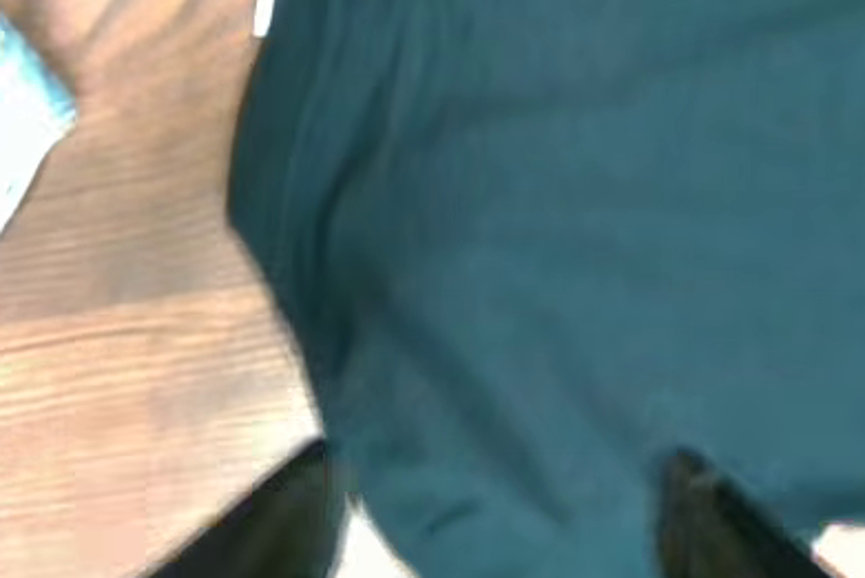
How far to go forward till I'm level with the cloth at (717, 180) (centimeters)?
20.6 cm
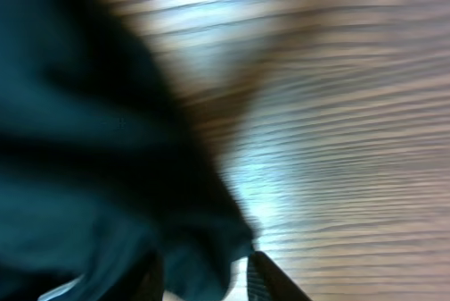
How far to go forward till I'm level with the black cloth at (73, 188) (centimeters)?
6.9 cm
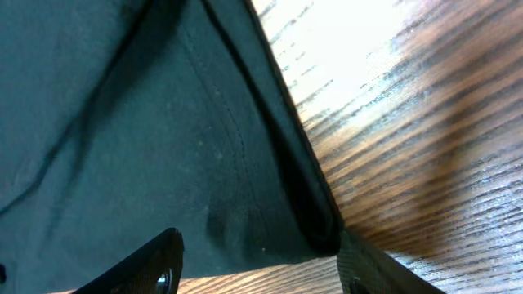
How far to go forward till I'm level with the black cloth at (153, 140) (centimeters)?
4.5 cm
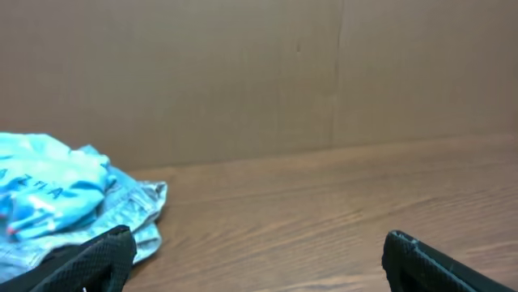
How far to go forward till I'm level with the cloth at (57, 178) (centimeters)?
20.0 cm
